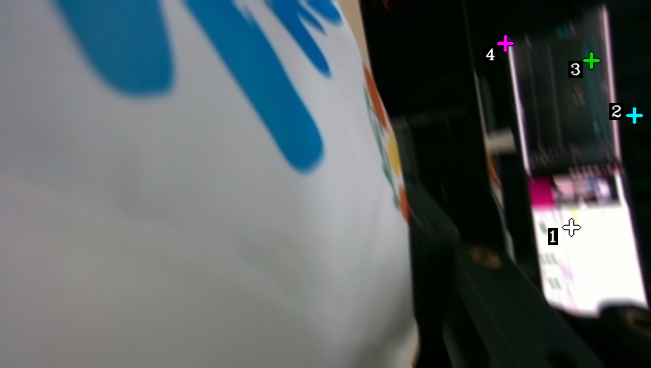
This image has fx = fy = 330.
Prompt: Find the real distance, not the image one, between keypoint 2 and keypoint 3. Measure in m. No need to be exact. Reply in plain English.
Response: A string stretched from keypoint 2 to keypoint 3 would measure 0.32 m.

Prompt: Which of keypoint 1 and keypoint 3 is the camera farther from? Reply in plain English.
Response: Of keypoint 1 and keypoint 3, the one sitting further away is keypoint 1.

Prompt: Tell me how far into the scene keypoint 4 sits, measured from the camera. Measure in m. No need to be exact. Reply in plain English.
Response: The range from the camera to keypoint 4 is 1.14 m.

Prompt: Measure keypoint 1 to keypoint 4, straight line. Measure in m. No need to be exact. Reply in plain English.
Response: Keypoint 1 and keypoint 4 are 0.73 m apart.

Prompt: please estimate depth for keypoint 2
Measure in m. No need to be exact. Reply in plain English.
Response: Keypoint 2 sits 1.21 m from the camera.

